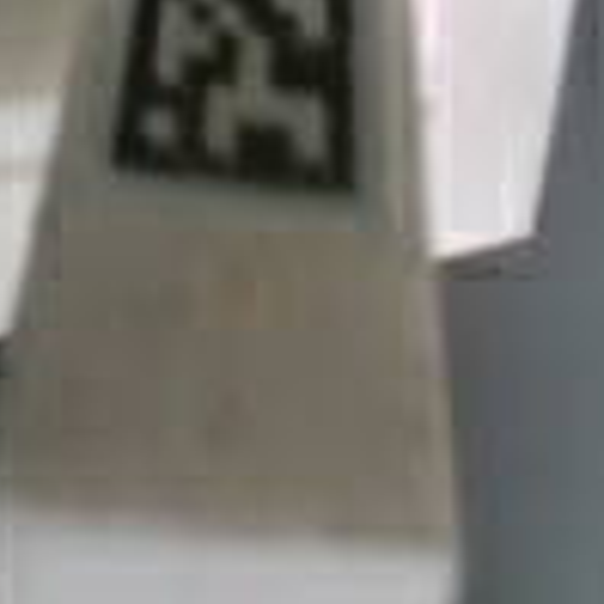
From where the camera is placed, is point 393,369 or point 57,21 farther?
point 57,21

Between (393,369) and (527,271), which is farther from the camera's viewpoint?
(527,271)

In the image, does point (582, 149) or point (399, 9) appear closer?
point (399, 9)

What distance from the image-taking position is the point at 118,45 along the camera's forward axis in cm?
9.1

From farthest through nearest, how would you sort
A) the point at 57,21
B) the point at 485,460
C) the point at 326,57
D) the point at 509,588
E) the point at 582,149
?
the point at 509,588 > the point at 485,460 > the point at 582,149 > the point at 57,21 > the point at 326,57

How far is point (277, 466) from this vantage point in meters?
0.07

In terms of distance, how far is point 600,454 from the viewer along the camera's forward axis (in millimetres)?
257

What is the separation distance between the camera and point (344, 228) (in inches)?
3.28

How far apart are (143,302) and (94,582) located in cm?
1.4

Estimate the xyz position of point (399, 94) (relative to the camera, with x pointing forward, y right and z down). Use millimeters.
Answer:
(92, 9, -11)

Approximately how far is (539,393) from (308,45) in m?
0.16

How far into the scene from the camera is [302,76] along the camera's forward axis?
92 millimetres

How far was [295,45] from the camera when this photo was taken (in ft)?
0.31

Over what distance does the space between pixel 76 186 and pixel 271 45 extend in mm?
22

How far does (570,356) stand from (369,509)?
0.580 ft

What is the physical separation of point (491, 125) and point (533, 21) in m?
0.01

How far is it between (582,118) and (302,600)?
5.79 inches

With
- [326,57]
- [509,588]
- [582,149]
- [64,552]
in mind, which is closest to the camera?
[64,552]

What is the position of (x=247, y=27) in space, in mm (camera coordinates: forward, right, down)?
(94, -5, -15)

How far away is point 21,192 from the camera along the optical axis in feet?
0.51

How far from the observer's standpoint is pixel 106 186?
8.2 cm

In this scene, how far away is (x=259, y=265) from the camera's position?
0.08 m

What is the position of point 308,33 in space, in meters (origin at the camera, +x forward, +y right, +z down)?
(0.094, 0.001, -0.015)
